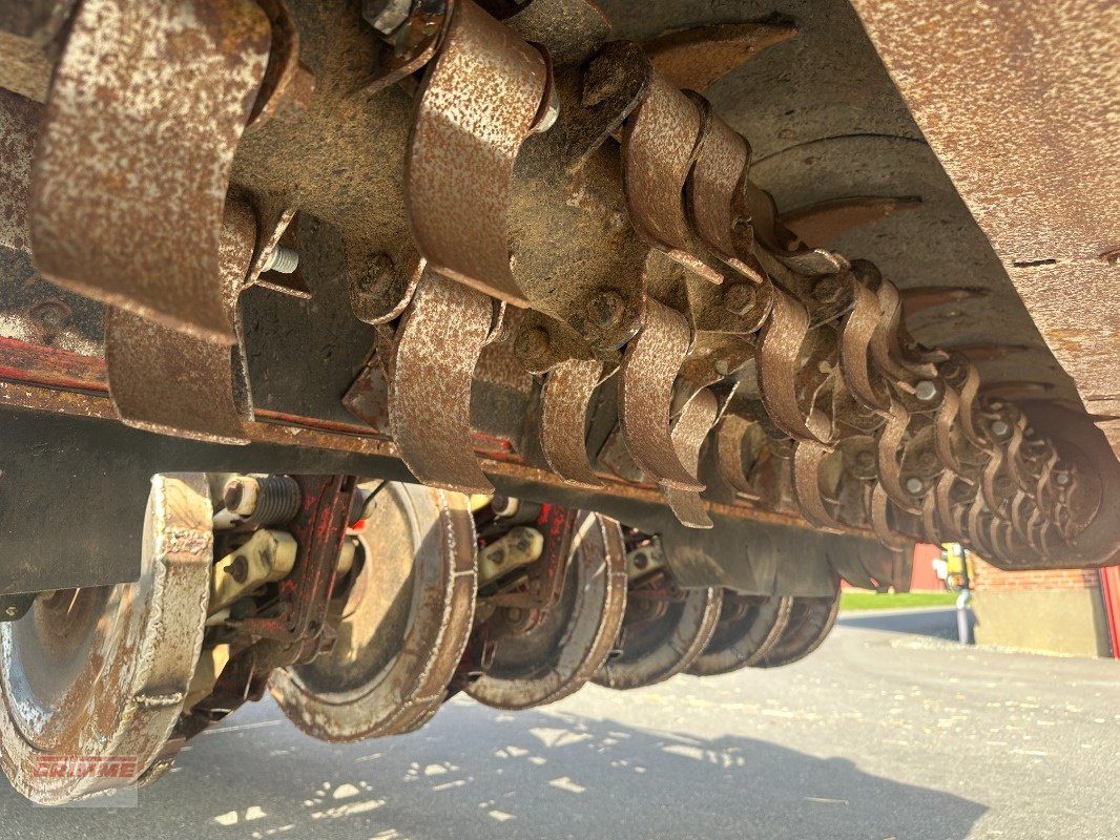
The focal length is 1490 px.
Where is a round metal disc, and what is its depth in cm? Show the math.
Location: (393, 621)
Edge pixels: (337, 739), (452, 492)
Apparent size = sqrt((452 - 337)^2 + (739 - 492)^2) = 272 px
Real size ≈ 50.0 cm
Distance from the camera = focal length * real size / apparent size = 1490 * 50.0 / 272 = 273.9 cm
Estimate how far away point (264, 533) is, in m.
2.404
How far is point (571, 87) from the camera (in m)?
1.680
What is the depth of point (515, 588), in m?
3.018
